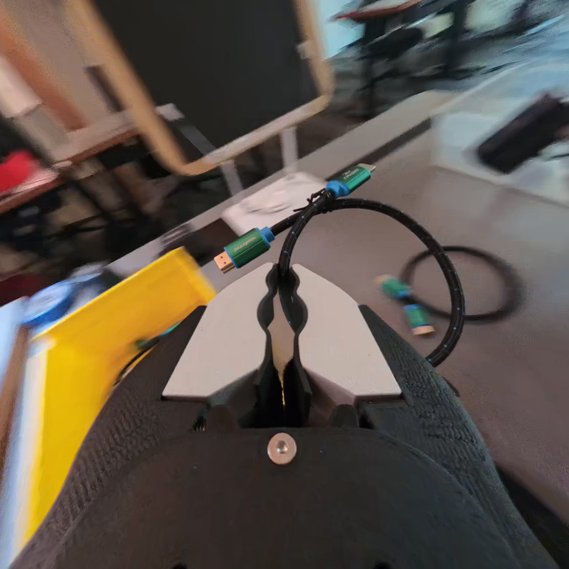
In camera coordinates, the surface at x=7, y=285 has a depth of 1.60 m.
The segment joining the surface at x=562, y=320 and the surface at x=158, y=396 has a length of 0.40 m.
The surface at x=67, y=95 appears at a camera distance of 1.76 m.
